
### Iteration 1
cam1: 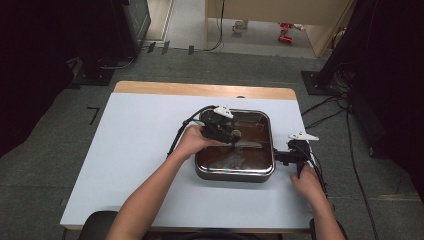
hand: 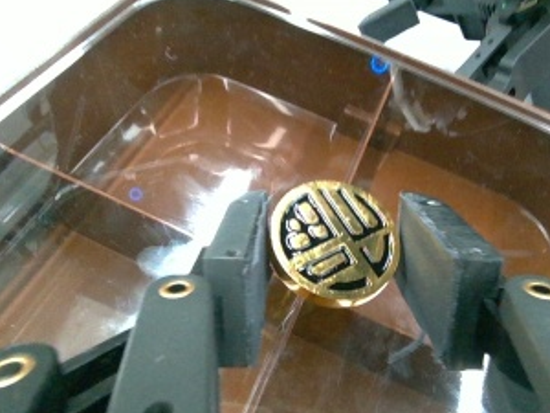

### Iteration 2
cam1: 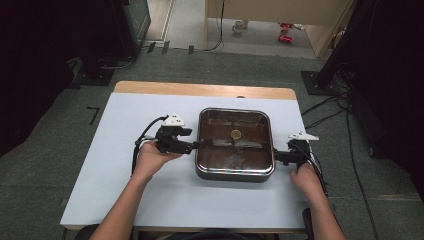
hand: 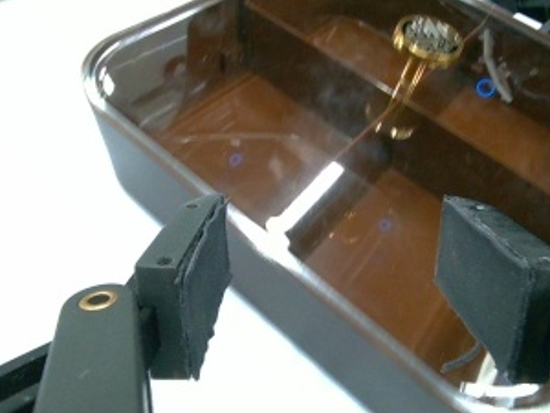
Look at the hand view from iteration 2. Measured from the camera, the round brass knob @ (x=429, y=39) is 18 centimeters away.
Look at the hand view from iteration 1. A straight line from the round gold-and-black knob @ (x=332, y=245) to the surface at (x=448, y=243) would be 3 centimeters long.
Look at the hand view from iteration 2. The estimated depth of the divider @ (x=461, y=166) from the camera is 22 centimeters.
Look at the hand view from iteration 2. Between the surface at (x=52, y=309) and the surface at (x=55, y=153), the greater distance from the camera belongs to the surface at (x=55, y=153).
